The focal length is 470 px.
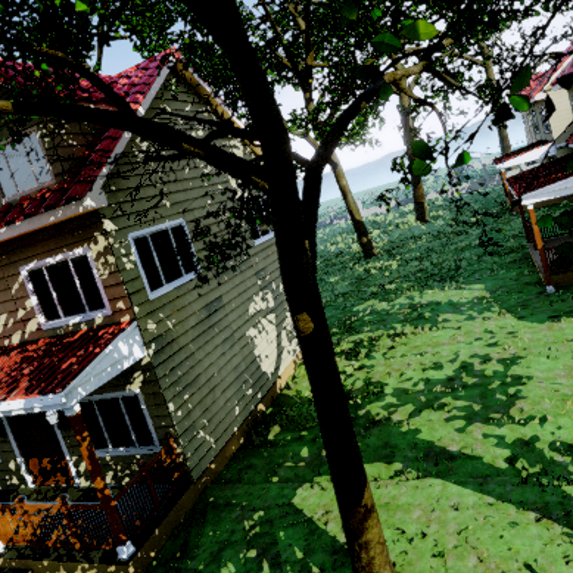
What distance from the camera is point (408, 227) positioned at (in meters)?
33.0

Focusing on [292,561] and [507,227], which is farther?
[507,227]

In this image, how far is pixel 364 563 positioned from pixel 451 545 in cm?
169

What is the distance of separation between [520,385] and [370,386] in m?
3.42

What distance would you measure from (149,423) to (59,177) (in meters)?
5.14

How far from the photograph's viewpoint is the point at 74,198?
29.0 ft

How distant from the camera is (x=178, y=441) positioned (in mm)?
9693

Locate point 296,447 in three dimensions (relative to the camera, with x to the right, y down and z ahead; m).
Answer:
(0.24, 3.46, 10.68)

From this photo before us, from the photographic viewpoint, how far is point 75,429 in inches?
309

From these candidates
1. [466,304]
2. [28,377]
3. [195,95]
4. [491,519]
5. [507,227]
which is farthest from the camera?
[507,227]

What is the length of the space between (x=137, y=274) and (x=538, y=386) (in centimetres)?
854

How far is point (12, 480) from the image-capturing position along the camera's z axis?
12.1 m

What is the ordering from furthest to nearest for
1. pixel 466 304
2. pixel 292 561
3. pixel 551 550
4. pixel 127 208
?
pixel 466 304, pixel 127 208, pixel 292 561, pixel 551 550

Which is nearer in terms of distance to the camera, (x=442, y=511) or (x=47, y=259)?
(x=442, y=511)

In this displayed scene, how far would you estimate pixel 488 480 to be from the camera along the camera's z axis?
25.7ft

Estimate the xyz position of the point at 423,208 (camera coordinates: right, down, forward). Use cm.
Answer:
(1003, -581, 3391)

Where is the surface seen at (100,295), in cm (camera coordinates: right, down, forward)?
(-365, 13, 939)

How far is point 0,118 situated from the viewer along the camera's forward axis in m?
6.27

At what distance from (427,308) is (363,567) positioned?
461 inches

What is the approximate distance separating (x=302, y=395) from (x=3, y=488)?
25.6 ft

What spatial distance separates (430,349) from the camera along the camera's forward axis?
13320mm

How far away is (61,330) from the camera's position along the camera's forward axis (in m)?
10.0

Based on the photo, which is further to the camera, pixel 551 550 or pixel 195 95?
pixel 195 95
